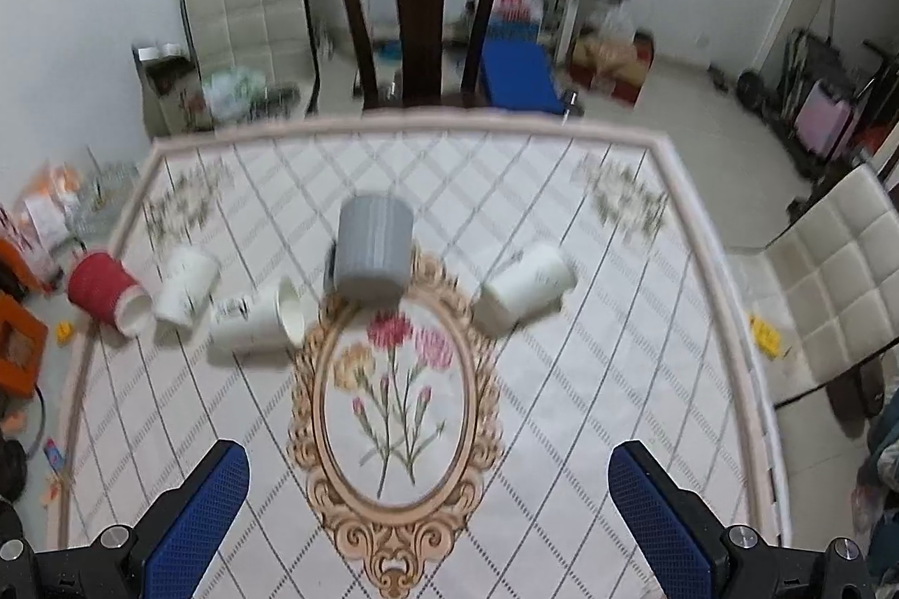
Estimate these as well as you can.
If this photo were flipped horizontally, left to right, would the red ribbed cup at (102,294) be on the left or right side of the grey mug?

Right.

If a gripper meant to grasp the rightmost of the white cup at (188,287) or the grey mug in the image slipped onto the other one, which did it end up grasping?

The white cup.

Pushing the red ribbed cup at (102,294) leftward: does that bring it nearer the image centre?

No.

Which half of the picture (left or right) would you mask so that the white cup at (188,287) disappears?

Left.

